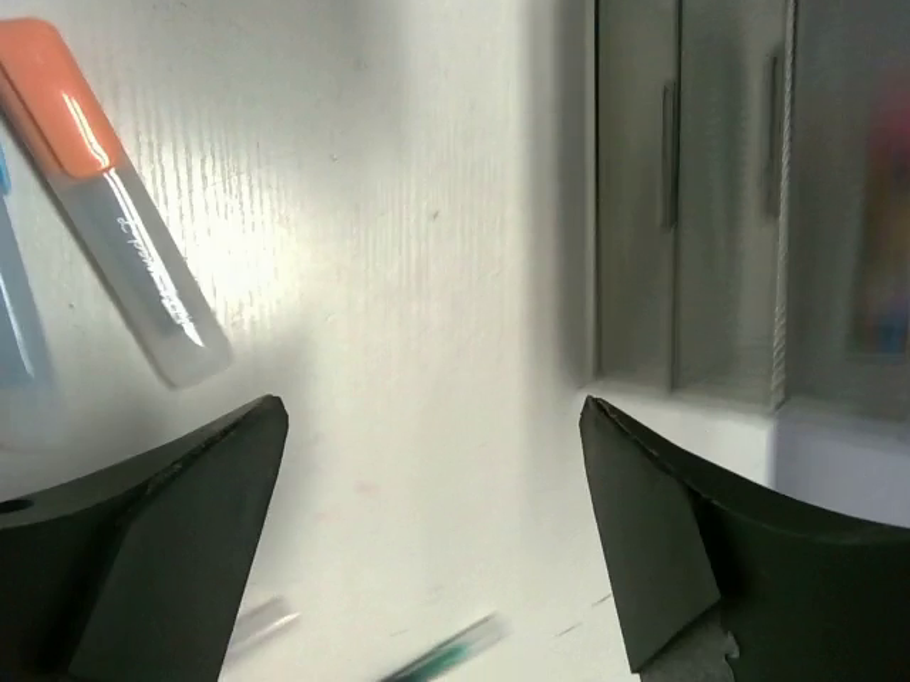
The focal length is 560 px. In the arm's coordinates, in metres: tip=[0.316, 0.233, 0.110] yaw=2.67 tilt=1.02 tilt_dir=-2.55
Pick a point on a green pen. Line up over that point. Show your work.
Green pen: at (488, 631)
Where the gripper would land: (293, 380)
Error right in the image ≈ 0.109 m
Error up in the image ≈ -0.144 m
Image right, in the arm's axes = (cos(yaw), sin(yaw)) = (cos(2.67), sin(2.67)) = (-0.891, 0.454)
Image up, in the arm's axes = (-sin(yaw), cos(yaw)) = (-0.454, -0.891)
Move = error right · image right + error up · image up = 0.109 · (-0.891, 0.454) + (-0.144) · (-0.454, -0.891) = (-0.032, 0.178) m
New position = tip + move = (0.316, 0.233) + (-0.032, 0.178) = (0.284, 0.411) m
Length of the move = √((-0.032)² + 0.178²) = 0.181 m
Lined up already (within 0.02 m)? 0.181 ≥ 0.02, so no
